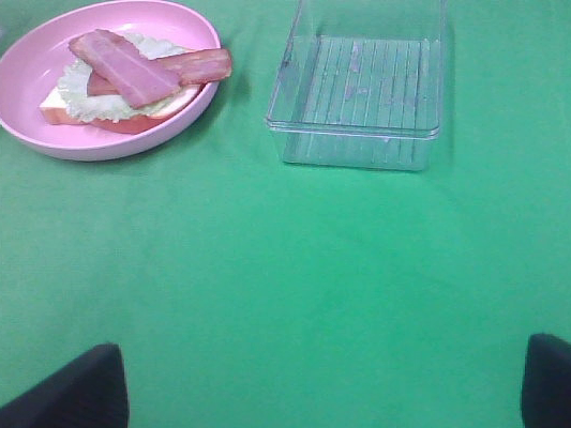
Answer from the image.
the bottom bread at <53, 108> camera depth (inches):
17.7
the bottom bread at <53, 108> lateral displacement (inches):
8.4 left
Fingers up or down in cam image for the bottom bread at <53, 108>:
up
